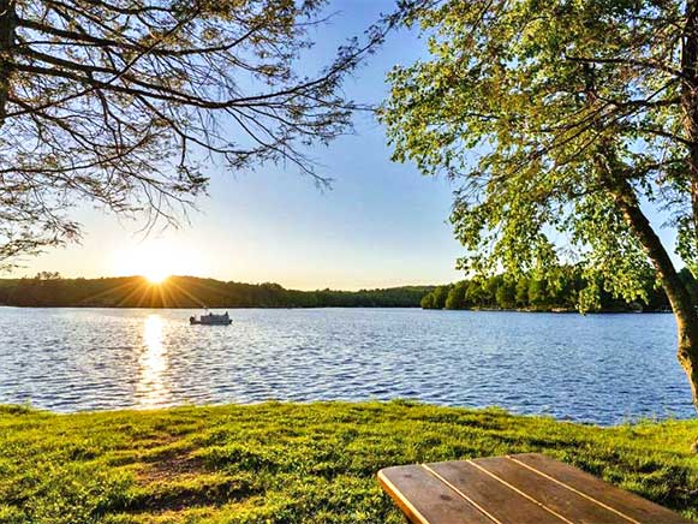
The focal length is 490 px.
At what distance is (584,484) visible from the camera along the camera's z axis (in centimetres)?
216

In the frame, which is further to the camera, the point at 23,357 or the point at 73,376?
the point at 23,357

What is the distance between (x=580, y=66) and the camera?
17.0 ft

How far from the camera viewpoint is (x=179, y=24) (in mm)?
3900

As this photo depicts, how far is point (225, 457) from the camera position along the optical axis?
15.3ft

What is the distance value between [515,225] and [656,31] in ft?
7.96

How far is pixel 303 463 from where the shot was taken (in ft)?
14.7

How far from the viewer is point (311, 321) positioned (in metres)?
60.5

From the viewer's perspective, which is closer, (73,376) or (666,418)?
(666,418)

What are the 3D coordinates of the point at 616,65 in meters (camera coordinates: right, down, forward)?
(2.72, -1.99, 4.88)

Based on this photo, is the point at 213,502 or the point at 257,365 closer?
the point at 213,502

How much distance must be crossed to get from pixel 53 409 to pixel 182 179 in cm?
884

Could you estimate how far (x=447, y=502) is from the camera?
1.97 metres

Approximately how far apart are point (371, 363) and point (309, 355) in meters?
4.38

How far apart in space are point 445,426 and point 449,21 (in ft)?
16.4

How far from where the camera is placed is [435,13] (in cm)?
546

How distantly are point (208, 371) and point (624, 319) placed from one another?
193 ft

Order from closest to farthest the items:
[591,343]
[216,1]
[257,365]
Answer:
1. [216,1]
2. [257,365]
3. [591,343]

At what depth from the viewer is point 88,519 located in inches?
131

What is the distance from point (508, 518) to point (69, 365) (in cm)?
2057

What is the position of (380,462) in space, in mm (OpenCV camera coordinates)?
(289, 1835, 4470)

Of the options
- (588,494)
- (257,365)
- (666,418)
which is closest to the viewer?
(588,494)

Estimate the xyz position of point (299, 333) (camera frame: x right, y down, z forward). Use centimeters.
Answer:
(-389, 569, 3893)
